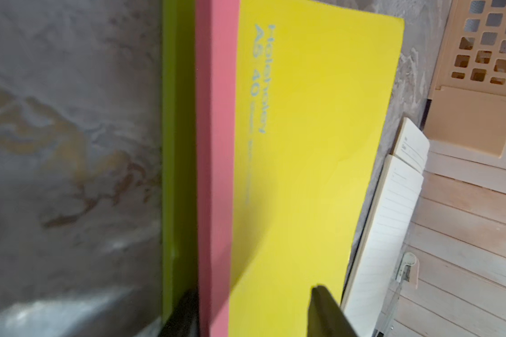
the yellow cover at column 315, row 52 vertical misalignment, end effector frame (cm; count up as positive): 6.2
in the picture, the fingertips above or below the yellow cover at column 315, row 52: below
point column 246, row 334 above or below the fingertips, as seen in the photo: below
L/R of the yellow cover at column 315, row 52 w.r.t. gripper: right
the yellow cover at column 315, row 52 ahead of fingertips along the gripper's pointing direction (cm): 4.6
